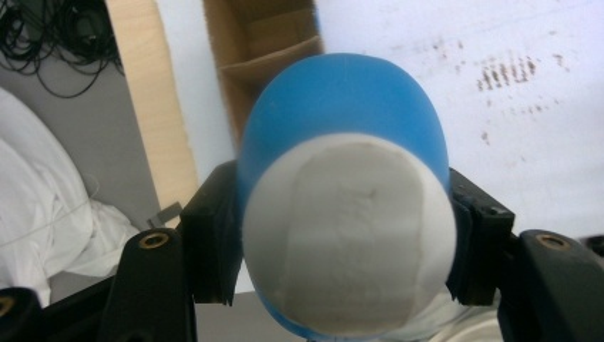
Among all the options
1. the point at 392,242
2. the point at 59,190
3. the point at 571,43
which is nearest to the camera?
the point at 392,242

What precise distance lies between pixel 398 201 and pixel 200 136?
44.5cm

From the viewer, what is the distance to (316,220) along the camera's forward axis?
2.53 inches

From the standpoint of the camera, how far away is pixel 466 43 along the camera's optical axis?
1.331ft

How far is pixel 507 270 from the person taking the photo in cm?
7.5

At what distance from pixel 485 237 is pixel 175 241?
7.4 centimetres

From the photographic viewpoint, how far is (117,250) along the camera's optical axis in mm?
1218

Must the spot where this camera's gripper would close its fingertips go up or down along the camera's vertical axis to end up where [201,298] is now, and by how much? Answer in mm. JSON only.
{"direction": "down", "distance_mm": 25}

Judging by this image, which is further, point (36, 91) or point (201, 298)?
point (36, 91)

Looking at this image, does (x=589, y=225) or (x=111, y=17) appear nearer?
(x=589, y=225)

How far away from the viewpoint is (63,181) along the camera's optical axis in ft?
3.893

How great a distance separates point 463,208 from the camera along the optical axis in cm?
8.0

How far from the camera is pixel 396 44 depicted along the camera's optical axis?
1.363 feet

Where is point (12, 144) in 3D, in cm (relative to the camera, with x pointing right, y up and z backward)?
(-110.8, 10.2, -117.1)

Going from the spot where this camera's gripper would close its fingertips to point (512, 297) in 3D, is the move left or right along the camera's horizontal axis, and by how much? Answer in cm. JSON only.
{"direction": "right", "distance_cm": 4.0}

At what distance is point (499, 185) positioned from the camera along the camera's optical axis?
1.380ft

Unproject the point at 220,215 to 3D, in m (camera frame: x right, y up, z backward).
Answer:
(-0.021, -0.011, -0.077)

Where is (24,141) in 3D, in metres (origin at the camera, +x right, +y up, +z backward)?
(-1.071, 0.114, -1.184)

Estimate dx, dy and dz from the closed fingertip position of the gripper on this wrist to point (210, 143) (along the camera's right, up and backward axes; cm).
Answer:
(-14.9, 5.0, -35.3)

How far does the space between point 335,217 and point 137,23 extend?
1.780 feet

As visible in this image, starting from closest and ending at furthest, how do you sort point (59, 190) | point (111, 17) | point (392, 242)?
point (392, 242), point (111, 17), point (59, 190)

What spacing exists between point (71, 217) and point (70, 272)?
10.70 inches

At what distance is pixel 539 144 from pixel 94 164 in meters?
1.390

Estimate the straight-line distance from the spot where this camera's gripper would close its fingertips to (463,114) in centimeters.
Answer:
37.6

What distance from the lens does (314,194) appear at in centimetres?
6.4

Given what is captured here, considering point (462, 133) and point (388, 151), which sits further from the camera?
point (462, 133)

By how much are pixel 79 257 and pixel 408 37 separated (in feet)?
4.613
